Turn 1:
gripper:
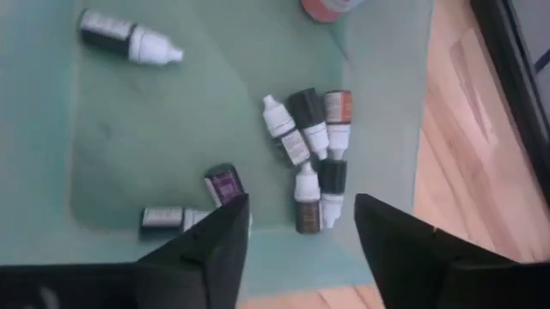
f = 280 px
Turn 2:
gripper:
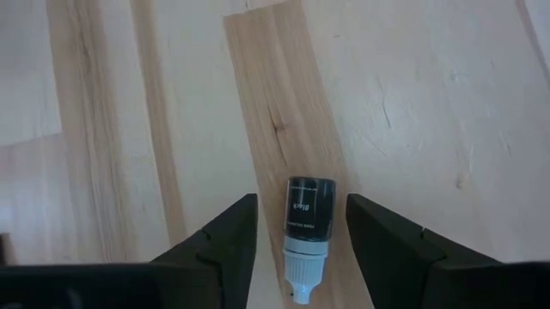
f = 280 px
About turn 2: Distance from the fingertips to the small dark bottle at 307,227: 10 mm.
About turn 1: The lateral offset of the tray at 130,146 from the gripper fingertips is 95 mm left.
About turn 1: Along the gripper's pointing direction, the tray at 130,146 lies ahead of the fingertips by 57 mm.
